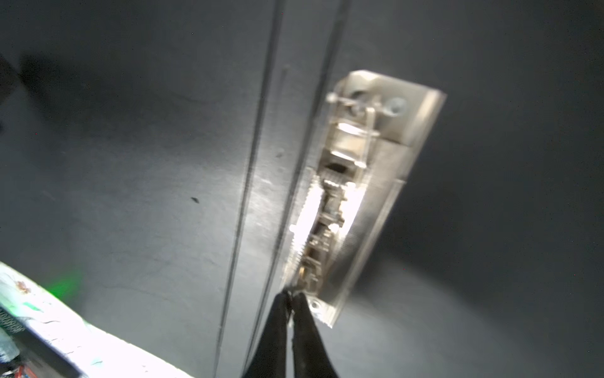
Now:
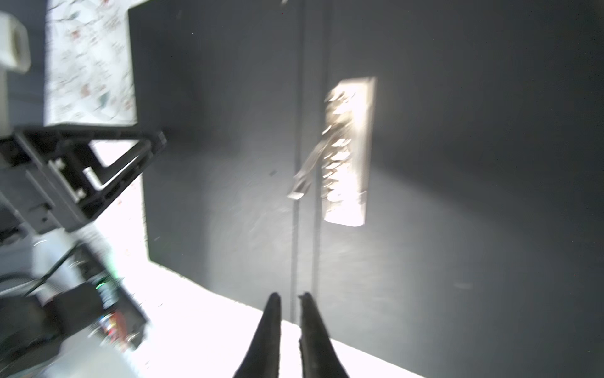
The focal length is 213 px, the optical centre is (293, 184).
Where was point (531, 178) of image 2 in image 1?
out of view
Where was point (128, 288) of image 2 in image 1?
[39, 335]
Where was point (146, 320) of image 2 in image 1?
[80, 373]
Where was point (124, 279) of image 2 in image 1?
[28, 323]
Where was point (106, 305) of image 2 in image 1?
[5, 360]
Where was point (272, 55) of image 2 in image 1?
out of view
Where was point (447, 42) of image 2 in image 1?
out of view
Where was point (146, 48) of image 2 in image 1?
out of view
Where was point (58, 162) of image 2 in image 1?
out of view
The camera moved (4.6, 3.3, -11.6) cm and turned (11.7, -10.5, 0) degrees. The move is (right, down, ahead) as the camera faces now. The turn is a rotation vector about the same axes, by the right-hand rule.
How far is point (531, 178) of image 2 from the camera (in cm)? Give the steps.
Same point in image 1: out of view, so can't triangulate
Depth by eye ≈ 12.0 cm
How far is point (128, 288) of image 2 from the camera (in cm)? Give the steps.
Same point in image 1: (39, 335)
Lens distortion: small, but non-square pixels can throw off triangulation
Depth by eye ≈ 34.1 cm
